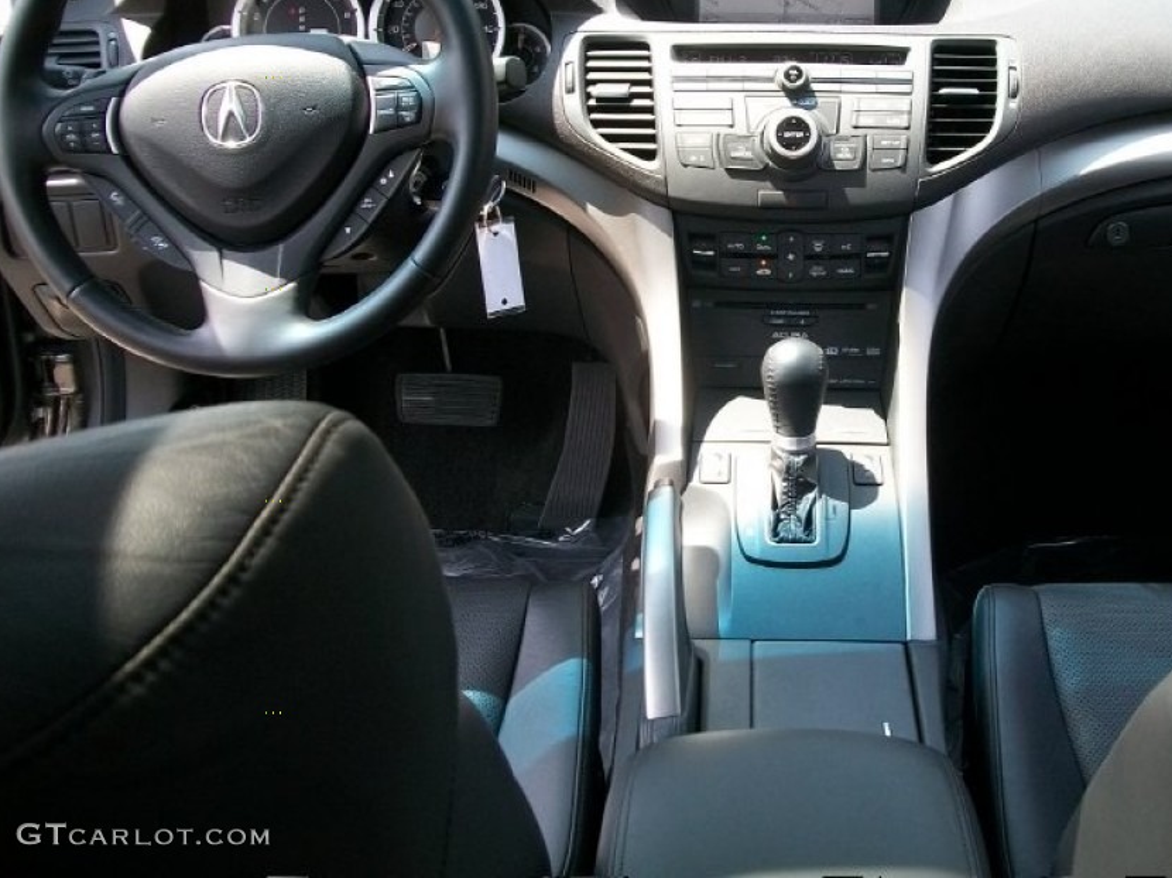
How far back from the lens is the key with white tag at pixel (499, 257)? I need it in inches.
Somewhere near 66.1 in.
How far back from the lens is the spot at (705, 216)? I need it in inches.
Somewhere near 67.6 in.
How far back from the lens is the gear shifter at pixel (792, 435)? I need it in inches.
Somewhere near 64.3 in.
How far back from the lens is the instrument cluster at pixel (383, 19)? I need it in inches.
Somewhere near 68.6 in.
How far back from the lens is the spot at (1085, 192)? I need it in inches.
Somewhere near 68.1 in.
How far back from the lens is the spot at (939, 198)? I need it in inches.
Somewhere near 67.2 in.
